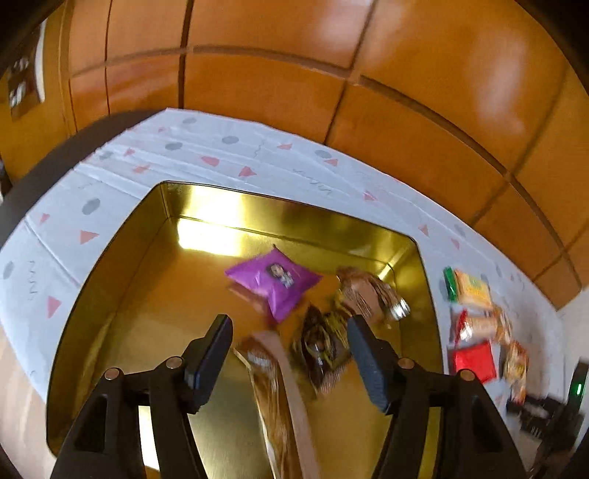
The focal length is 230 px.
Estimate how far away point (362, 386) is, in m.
0.16
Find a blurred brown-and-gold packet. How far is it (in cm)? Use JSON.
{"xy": [284, 398], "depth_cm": 13.1}
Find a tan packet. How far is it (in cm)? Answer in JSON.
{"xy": [368, 295], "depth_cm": 17.8}
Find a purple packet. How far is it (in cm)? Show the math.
Location: (274, 282)
Opposite edges: (254, 257), (300, 300)
Size in pixels = √((300 - 254)² + (300 - 257)²) = 63 px
True size ≈ 5.3 cm
Distance = focal length × true size / size in pixels = 230 × 5.3 / 63 = 19.3 cm
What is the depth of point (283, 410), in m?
0.12
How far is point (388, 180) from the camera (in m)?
0.37
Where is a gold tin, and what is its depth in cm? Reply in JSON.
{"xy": [110, 258], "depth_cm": 14.5}
